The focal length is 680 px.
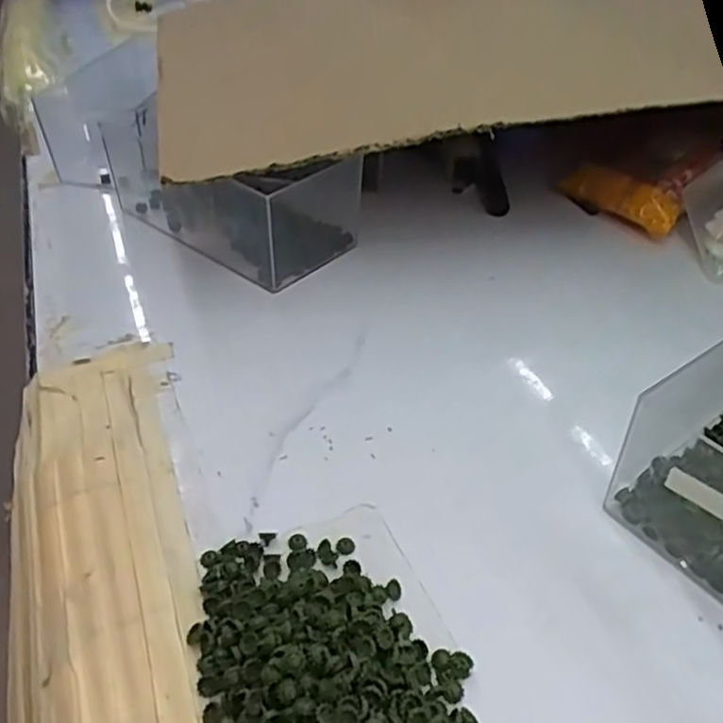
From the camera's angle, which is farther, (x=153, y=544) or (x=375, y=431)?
(x=375, y=431)

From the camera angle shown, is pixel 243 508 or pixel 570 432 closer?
pixel 243 508

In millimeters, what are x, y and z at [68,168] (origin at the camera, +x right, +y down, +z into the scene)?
(-302, -199, 702)

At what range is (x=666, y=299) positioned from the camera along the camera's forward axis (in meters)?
0.455

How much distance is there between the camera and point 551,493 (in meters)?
0.327

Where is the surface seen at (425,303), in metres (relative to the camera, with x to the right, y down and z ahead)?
(0.041, -0.037, 0.439)

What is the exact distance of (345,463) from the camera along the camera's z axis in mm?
342

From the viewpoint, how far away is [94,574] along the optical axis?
0.279 metres

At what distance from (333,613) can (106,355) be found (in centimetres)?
21.8

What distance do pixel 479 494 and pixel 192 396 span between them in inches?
6.49

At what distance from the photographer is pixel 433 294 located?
1.475 ft

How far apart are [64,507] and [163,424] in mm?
66

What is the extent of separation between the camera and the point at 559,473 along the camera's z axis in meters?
0.337

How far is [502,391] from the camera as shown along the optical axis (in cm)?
38.2

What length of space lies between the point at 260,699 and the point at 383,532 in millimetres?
95

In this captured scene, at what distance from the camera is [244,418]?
360mm

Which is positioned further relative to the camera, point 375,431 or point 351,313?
point 351,313

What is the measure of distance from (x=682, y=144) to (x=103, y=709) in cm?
51.7

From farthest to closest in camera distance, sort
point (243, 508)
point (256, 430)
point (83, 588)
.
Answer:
point (256, 430) → point (243, 508) → point (83, 588)

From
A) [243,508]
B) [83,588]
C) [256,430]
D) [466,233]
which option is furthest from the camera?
[466,233]

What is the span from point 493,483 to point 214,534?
13.3 cm

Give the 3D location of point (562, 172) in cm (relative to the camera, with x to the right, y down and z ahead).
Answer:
(16.5, -15.6, 55.9)

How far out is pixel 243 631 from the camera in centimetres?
26.3
